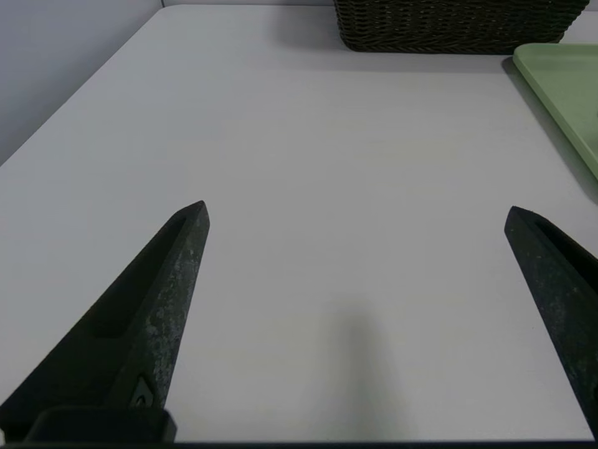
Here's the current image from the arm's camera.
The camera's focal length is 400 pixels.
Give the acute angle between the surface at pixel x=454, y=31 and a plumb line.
16°
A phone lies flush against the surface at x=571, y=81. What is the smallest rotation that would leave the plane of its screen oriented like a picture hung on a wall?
90°
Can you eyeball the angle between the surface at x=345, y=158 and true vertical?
90°
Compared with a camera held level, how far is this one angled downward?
44°
